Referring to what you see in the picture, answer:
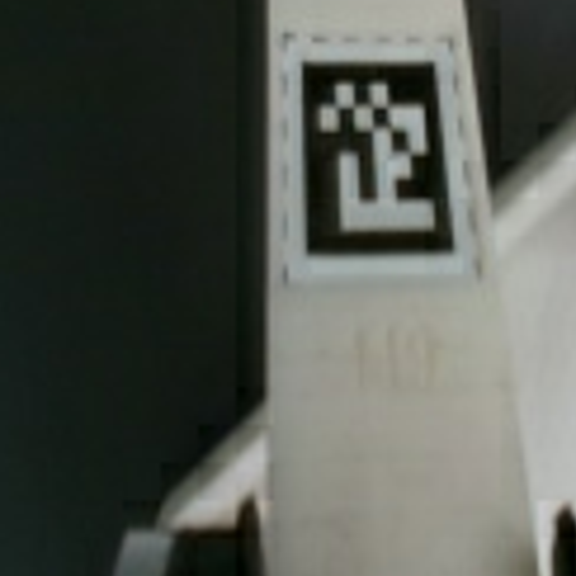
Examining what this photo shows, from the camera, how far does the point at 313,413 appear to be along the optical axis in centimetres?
9.4

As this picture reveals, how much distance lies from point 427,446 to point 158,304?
179 mm

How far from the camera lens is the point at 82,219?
258mm

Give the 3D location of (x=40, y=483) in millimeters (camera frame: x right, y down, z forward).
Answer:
(-81, 36, 260)

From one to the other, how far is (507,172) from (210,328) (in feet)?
0.36

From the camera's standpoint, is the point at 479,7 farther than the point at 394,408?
Yes

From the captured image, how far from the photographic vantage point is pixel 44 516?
0.26m

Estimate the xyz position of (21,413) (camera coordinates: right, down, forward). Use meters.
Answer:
(-0.087, 0.023, 0.259)

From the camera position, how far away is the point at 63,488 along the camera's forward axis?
260 mm

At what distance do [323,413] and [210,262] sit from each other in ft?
0.56

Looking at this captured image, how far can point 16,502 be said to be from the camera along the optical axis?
0.851 feet

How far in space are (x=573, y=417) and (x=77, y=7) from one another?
0.19 metres

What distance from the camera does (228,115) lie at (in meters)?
0.26

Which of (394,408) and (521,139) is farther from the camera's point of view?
(521,139)

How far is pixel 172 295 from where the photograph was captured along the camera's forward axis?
0.26m

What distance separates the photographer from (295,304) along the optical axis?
98 mm

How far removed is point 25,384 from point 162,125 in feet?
0.21

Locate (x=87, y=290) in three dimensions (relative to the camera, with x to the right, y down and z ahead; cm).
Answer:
(-6.7, 0.0, 25.8)

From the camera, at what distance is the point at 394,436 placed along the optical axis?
9.3 cm

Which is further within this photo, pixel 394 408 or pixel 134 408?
pixel 134 408

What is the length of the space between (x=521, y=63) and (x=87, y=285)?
0.16m
